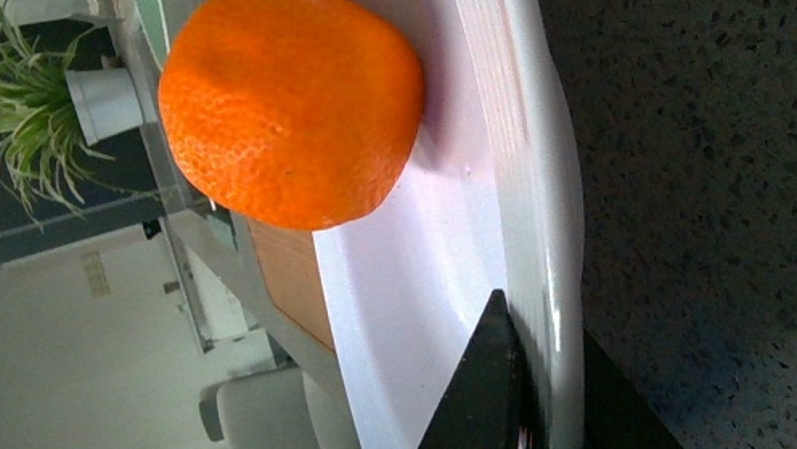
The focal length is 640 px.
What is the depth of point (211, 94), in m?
0.14
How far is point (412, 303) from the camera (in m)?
0.21
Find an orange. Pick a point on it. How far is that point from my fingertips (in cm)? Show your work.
Where the fingertips would meet: pixel (507, 307), depth ≈ 10.0 cm
Orange: pixel (293, 90), depth ≈ 14.6 cm
Ahead = object depth − fingertip depth = 14.6 − 10.0 = 4.6 cm
Right of the fingertips ≈ -4.5 cm
Down from the fingertips ≈ -3.9 cm
Total distance = √(ahead² + right² + down²) = √(4.6² + (-4.5)² + (-3.9)²) = 7.5 cm
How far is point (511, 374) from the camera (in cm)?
7.9
